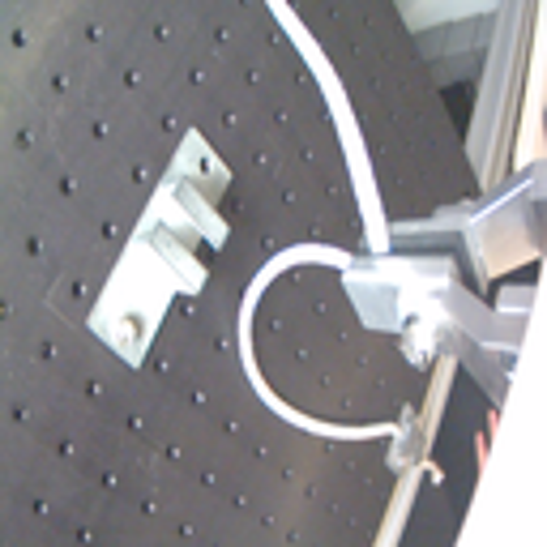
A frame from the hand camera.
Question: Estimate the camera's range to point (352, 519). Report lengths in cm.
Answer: 30.1 centimetres, roughly.

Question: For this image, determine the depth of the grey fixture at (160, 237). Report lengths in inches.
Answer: Roughly 7.2 inches from the viewpoint.

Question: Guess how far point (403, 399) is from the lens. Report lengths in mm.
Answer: I'd say 328 millimetres.

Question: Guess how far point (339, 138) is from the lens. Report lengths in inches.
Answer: Depth: 11.0 inches.

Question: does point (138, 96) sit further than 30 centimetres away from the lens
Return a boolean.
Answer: false

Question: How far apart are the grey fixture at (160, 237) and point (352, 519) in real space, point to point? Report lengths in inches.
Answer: The distance is about 8.3 inches.

